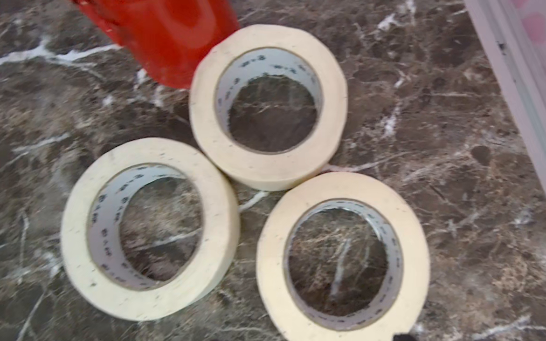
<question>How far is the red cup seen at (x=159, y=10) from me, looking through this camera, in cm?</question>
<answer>The red cup seen at (x=159, y=10) sits about 20.0 cm away.</answer>
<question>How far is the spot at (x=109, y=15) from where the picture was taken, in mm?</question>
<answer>200 mm or so.</answer>
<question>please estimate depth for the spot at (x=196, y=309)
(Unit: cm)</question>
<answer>Maybe 24.0 cm.</answer>
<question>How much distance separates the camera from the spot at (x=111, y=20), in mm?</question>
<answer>Roughly 206 mm.</answer>
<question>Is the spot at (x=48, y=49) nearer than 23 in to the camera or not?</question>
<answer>yes</answer>
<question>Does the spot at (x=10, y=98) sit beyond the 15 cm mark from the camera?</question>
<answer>yes</answer>
